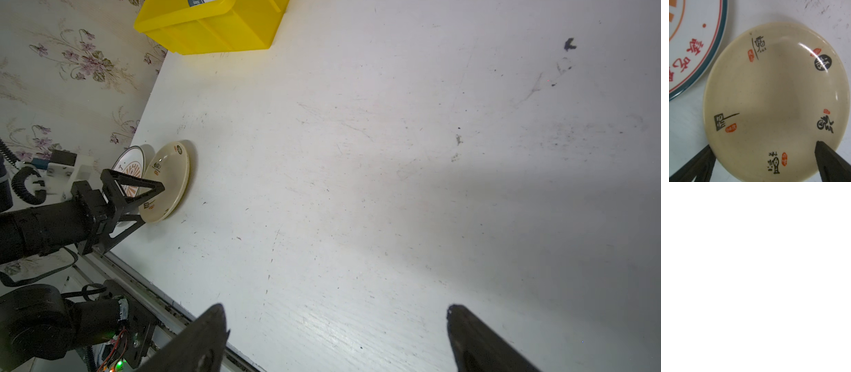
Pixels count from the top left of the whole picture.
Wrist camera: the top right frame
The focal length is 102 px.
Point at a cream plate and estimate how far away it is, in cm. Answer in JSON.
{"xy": [780, 94], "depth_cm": 11.2}
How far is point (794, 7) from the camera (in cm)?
11.4
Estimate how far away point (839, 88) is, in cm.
11.9
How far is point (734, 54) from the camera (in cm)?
9.1
